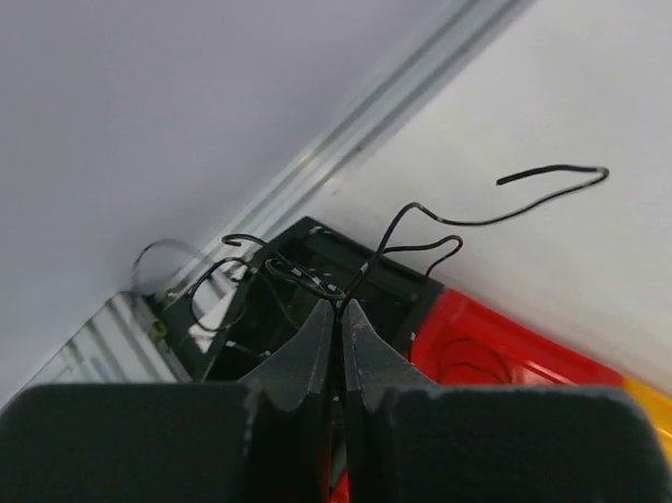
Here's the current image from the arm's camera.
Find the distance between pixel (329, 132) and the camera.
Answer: About 15.2 inches.
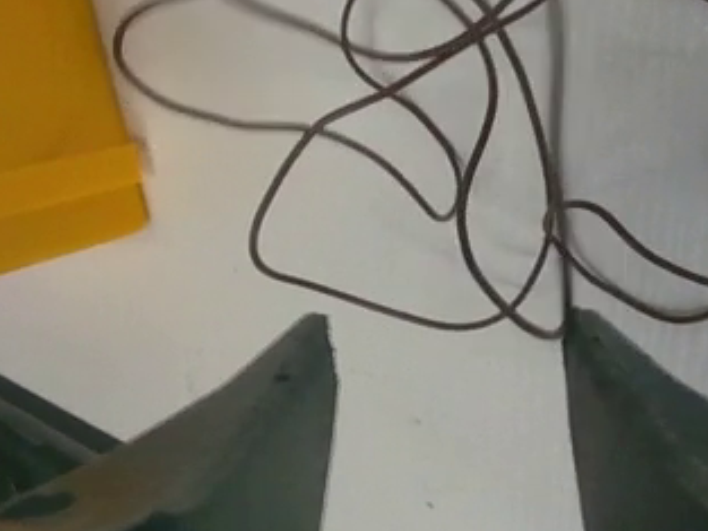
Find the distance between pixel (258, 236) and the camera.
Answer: About 11.7 inches.
